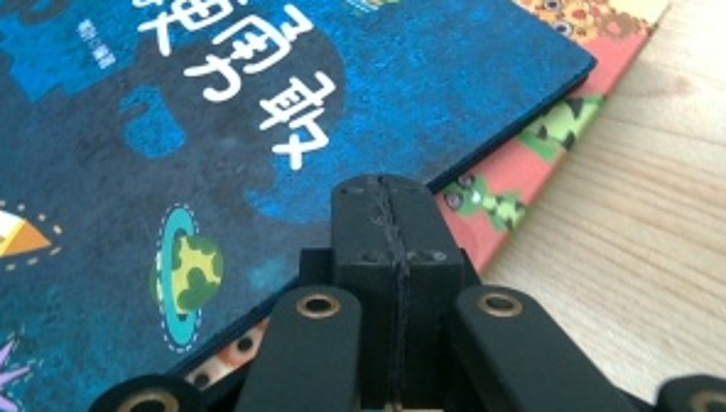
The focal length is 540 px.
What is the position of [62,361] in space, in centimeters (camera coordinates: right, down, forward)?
(-4.9, 2.6, 8.5)

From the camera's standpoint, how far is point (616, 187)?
0.455 feet

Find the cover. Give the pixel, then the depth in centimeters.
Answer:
[121, 116], 11.5 centimeters

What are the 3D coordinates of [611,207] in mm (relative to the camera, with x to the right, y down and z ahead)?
(62, 0, 136)

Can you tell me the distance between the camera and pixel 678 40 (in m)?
0.158

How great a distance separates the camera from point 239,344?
88mm

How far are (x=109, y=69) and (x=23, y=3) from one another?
2.22 inches

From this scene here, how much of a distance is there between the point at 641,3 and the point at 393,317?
0.378 ft

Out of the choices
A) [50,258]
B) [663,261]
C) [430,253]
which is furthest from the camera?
[663,261]

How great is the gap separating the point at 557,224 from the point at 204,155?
8.7cm

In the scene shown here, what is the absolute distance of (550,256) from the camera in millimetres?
132

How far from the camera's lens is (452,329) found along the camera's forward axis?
0.071 meters

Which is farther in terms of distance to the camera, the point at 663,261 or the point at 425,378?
the point at 663,261

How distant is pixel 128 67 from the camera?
0.126m

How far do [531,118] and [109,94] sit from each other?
0.098m

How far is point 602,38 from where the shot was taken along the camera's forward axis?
5.33 inches

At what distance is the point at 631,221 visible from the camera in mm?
134
